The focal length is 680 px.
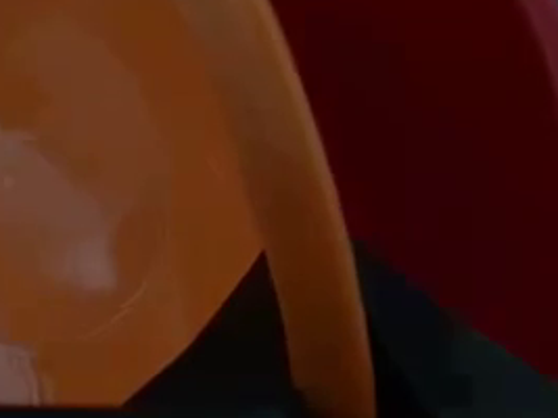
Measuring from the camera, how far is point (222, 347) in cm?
7.0

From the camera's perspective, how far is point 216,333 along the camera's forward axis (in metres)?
0.073

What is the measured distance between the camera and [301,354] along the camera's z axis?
6.9cm

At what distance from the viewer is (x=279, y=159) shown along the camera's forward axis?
68 millimetres

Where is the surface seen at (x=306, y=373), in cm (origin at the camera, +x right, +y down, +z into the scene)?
(0.3, 1.7, 7.1)

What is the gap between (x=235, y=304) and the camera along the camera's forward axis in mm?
81

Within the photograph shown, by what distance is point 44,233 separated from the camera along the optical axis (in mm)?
146

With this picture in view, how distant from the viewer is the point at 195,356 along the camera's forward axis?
2.71 inches

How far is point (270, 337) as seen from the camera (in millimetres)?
72

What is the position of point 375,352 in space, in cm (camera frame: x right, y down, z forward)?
(1.0, 1.5, 7.2)
